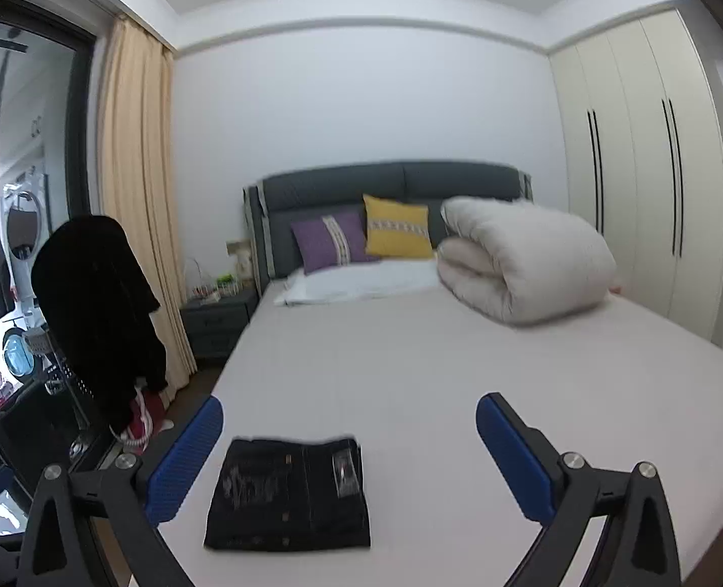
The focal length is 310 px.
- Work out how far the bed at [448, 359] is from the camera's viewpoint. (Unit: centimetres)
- 89.4 centimetres.
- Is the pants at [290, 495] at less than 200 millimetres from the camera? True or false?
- False.
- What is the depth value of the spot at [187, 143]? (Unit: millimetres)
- 1878 millimetres.
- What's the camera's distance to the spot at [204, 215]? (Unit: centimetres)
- 205.5 centimetres.
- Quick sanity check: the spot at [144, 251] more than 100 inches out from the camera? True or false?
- False.
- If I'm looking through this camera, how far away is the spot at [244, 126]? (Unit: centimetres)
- 191.6 centimetres.
